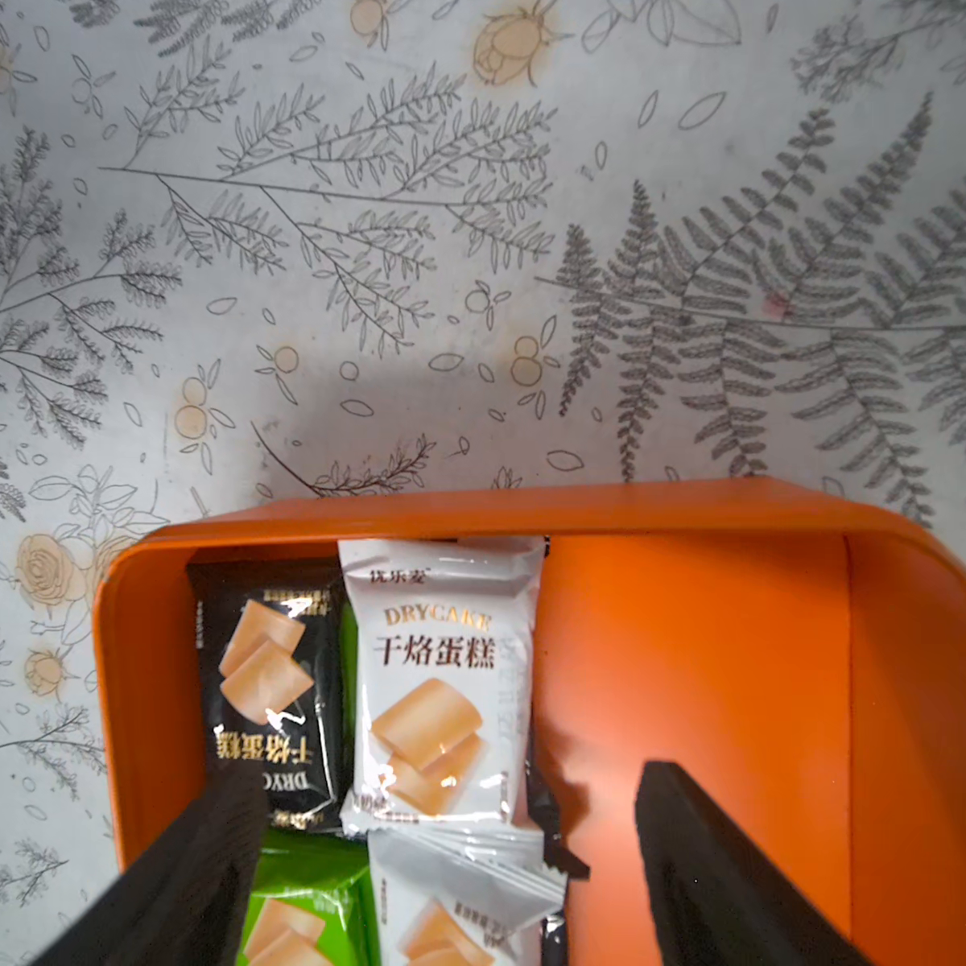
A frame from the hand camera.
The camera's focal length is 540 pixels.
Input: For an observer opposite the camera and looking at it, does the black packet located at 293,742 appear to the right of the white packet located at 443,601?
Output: yes
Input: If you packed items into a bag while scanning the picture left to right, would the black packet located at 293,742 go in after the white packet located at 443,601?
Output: no
